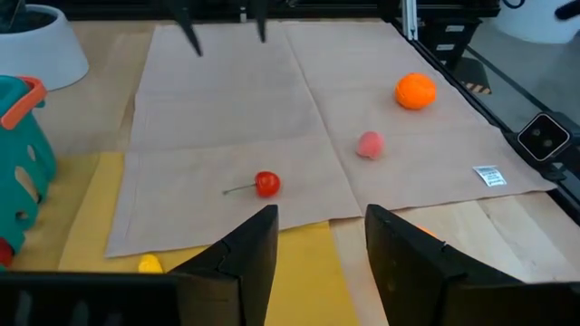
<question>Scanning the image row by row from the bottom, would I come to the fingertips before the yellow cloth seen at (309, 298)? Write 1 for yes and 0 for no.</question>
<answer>0</answer>
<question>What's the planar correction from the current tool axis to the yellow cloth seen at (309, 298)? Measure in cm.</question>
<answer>right: 0.3; down: 12.0</answer>
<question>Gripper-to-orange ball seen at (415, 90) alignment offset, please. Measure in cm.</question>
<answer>right: 15.2; up: 1.8</answer>
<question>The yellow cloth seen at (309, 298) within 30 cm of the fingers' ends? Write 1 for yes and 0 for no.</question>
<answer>1</answer>
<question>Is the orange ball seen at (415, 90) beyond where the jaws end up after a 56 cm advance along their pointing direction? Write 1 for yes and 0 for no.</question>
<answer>0</answer>
